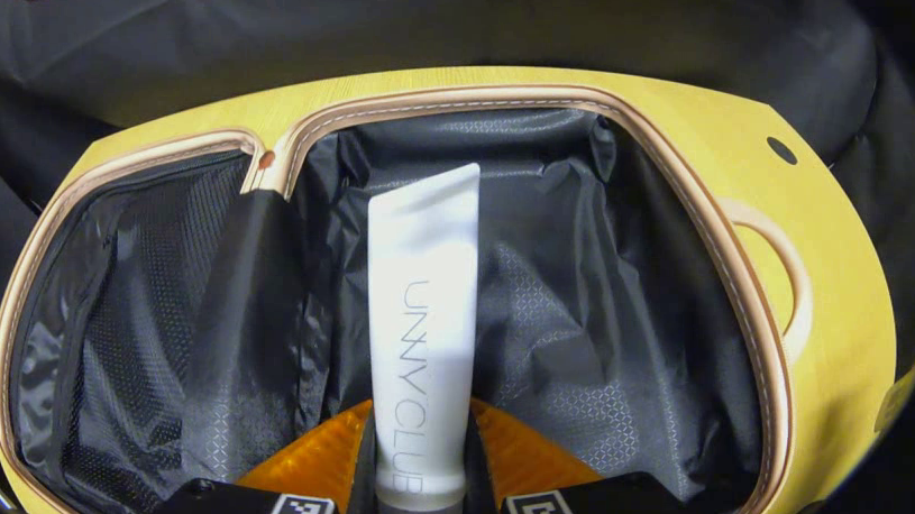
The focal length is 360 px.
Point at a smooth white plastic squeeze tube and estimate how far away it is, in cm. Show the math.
Location: (423, 328)
Edge pixels: (371, 352), (474, 354)
Size in the image = sqrt((474 - 371)**2 + (354 - 352)**2) = 103 px
Actual size ~ 3.1 cm
Distance = focal length * actual size / size in the image = 360 * 3.1 / 103 = 10.8 cm
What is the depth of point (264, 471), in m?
0.076
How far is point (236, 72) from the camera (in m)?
0.320
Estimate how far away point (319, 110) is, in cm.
19.5
